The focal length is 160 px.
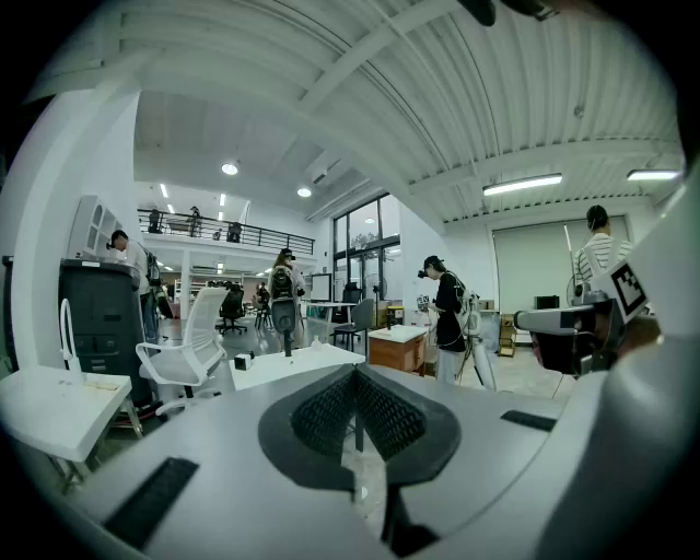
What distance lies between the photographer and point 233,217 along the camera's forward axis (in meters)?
5.44

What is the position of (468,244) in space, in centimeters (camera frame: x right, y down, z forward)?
(269.0, -88.7, 334.7)

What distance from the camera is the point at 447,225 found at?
12.034 feet

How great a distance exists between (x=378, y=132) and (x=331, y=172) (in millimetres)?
4214

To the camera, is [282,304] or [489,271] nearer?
[282,304]

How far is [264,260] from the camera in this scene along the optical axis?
5.94 metres

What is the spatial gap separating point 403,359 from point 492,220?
3.62 meters

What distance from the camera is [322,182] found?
5411 mm

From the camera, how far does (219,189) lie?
14.497 ft

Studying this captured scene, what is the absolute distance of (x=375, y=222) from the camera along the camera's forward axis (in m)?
5.65

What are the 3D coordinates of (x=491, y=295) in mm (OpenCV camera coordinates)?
(2985, 287, 2952)

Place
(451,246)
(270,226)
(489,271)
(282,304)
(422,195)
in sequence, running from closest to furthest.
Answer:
(282,304) < (422,195) < (489,271) < (451,246) < (270,226)

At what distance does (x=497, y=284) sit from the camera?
2.86 metres

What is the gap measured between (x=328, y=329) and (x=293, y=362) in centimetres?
133.9

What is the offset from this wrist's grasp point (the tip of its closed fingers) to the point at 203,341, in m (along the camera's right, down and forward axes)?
(-0.931, 0.315, 0.682)

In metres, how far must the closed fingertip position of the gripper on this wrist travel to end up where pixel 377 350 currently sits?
1.58

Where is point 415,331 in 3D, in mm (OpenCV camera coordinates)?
(649, 516, 1631)

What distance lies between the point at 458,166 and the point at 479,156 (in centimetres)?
32.5

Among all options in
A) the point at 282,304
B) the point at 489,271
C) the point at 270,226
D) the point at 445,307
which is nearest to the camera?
the point at 445,307

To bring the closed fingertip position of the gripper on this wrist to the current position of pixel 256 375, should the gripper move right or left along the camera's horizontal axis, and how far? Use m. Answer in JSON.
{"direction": "left", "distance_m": 0.471}

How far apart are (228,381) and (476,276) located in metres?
4.62

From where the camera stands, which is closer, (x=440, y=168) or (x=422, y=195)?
(x=440, y=168)

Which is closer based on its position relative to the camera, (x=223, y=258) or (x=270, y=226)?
(x=223, y=258)

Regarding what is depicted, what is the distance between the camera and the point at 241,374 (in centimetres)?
65.4

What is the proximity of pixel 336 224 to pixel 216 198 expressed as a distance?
4.94 m

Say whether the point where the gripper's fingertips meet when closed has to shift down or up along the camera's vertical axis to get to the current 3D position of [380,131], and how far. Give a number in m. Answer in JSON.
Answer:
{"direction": "up", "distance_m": 1.638}

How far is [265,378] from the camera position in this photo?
65.4cm
